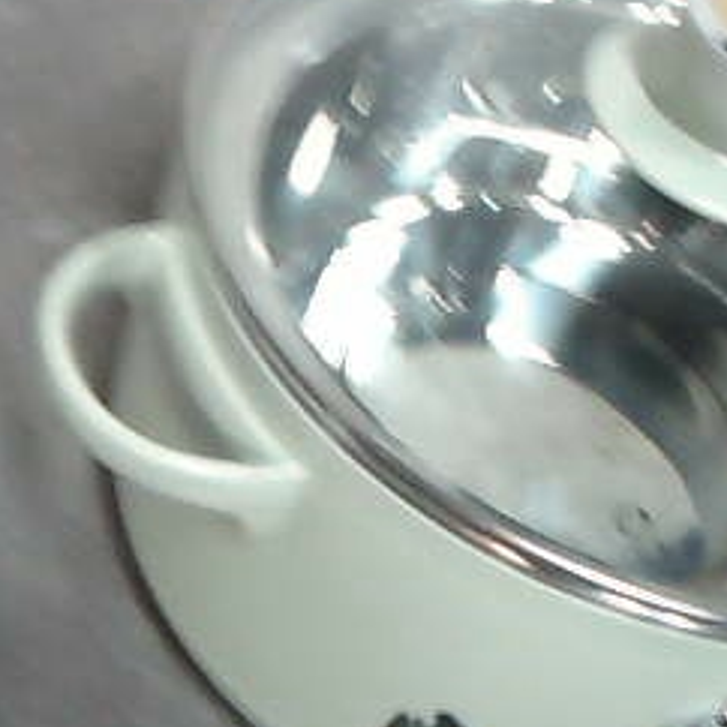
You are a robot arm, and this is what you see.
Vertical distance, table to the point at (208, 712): 0.0 cm
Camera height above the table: 34.0 cm
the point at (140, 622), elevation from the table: 0.0 cm
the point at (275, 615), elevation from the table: 7.4 cm
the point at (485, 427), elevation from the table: 1.8 cm
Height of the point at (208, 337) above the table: 12.3 cm
